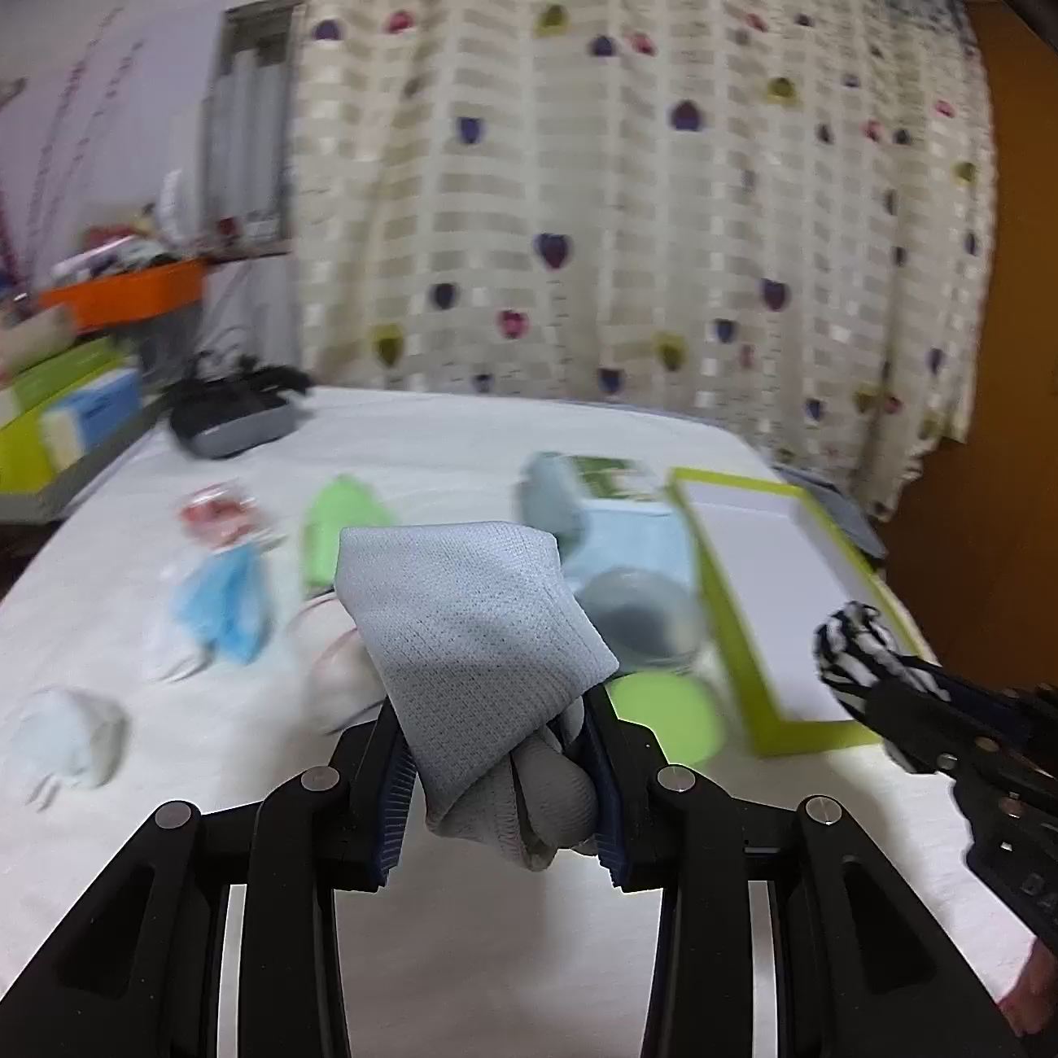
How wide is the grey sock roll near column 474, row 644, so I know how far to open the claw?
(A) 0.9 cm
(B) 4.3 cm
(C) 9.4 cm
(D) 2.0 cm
(B)
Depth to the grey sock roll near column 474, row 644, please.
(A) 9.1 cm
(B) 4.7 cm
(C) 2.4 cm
(A)
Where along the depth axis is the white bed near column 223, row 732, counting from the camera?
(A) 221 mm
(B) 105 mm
(A)
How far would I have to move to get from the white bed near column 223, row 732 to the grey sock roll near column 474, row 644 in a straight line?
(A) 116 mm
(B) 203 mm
(B)
